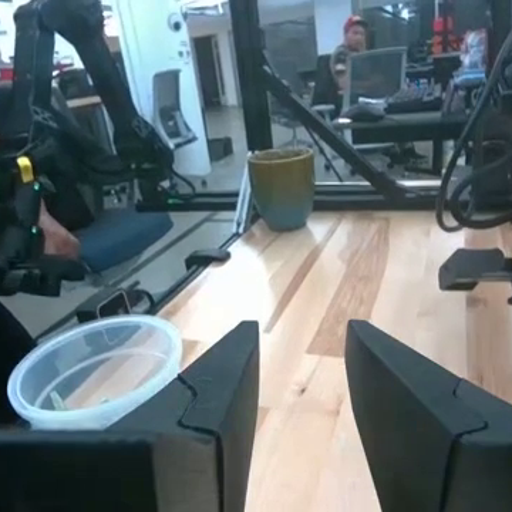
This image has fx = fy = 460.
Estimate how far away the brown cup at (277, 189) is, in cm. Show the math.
Real span ≈ 9.2 cm
Endpoints: (252, 189), (313, 189)
Span in the image = 313 − 252 = 61 px
Distance from the camera = focal length × real span / span in the image = 460 × 9.2 / 61 = 69.4 cm
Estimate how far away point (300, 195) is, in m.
0.690
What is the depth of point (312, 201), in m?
0.716
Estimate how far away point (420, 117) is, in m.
1.218
